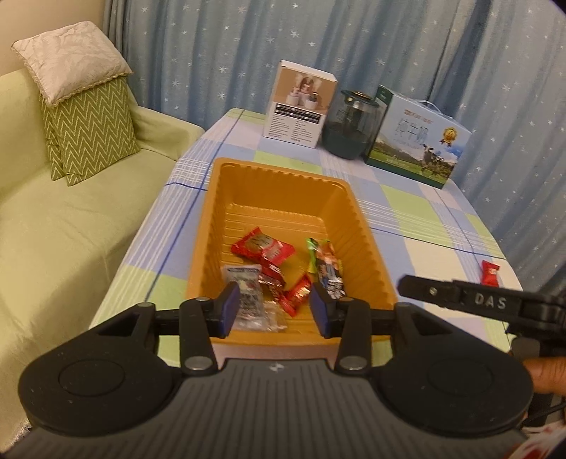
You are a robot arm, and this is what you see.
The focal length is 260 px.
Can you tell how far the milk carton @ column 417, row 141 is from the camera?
Looks like 0.602 m.
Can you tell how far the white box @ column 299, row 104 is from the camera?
Looks like 0.571 m.
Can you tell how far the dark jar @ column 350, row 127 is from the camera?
Looks like 0.594 m.
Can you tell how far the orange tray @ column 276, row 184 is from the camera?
Looks like 0.400 m.
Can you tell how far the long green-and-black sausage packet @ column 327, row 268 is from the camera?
Looks like 0.318 m.
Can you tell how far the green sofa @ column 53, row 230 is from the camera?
Looks like 0.628 m.
